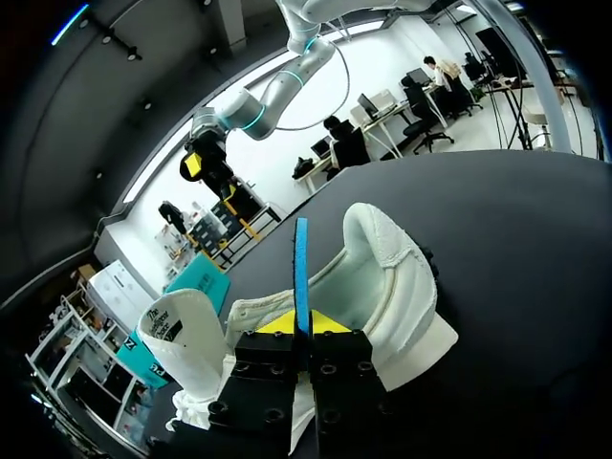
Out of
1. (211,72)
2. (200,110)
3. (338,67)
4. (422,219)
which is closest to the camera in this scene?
(422,219)

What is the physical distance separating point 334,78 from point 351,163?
1866 millimetres

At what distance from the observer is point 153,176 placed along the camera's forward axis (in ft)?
8.735

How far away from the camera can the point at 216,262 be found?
3.158 metres

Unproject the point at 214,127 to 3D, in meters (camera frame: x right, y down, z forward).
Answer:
(-0.221, -0.264, 0.413)

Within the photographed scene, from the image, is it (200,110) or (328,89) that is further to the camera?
(328,89)

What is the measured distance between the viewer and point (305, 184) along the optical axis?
3.062 metres

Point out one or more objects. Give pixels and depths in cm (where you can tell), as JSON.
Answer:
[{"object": "white shoe", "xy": [392, 288], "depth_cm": 9.5}, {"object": "blue insole", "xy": [301, 273]}, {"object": "tongue", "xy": [183, 335]}]

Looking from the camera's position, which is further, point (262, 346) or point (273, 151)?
point (273, 151)

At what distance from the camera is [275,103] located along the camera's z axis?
1.675 feet

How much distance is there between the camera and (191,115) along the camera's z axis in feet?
7.412

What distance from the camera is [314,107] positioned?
2.794 m

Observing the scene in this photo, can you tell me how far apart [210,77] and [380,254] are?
11.388ft

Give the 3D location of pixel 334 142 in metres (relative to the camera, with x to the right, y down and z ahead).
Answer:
(0.334, -1.025, 2.082)

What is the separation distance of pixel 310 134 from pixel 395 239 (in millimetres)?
3198

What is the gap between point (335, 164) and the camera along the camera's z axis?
2.332 m

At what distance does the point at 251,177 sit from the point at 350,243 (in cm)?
305.1

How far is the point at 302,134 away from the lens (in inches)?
113.38
